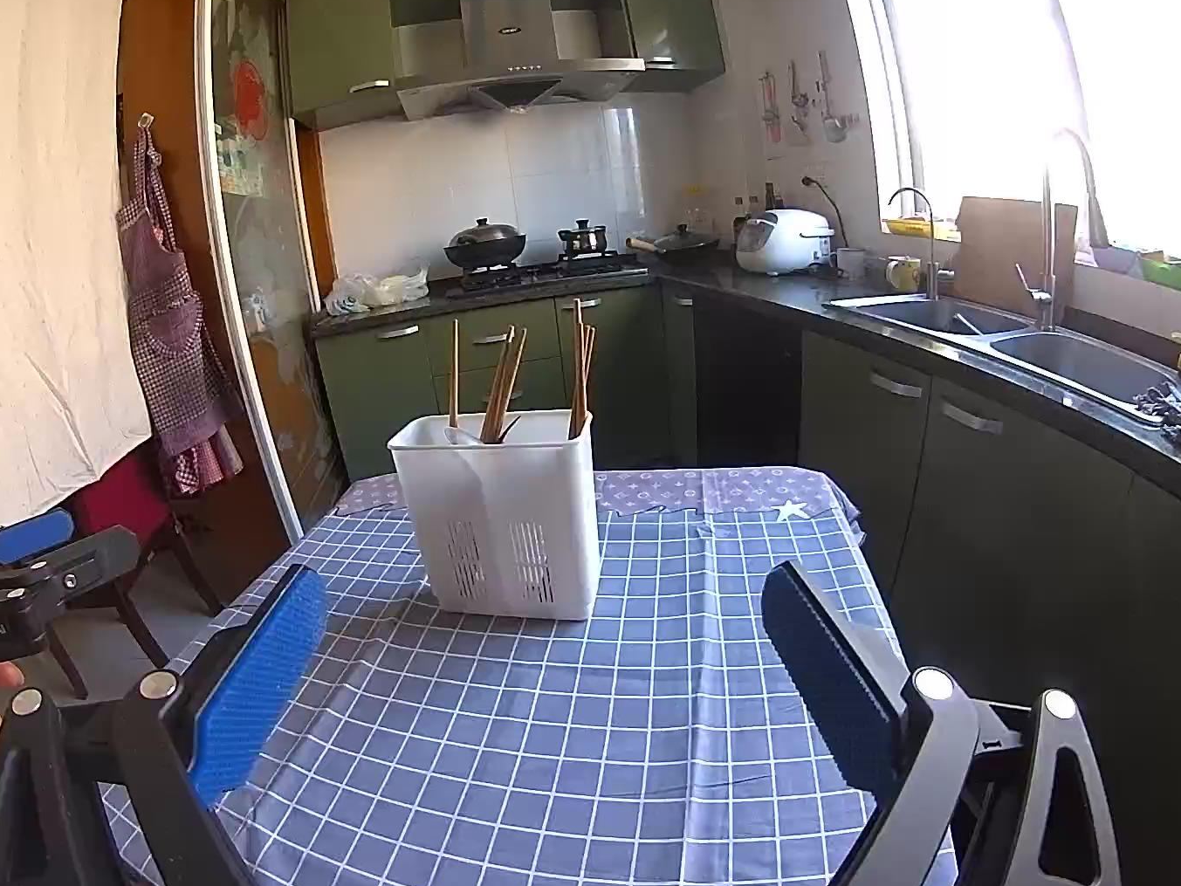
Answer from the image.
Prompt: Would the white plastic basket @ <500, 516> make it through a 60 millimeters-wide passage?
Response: No

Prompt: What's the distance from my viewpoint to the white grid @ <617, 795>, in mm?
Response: 253 millimeters

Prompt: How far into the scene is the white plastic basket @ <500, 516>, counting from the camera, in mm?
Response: 380 millimeters

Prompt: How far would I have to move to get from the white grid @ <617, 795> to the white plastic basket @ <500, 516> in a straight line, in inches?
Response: 8.2 inches

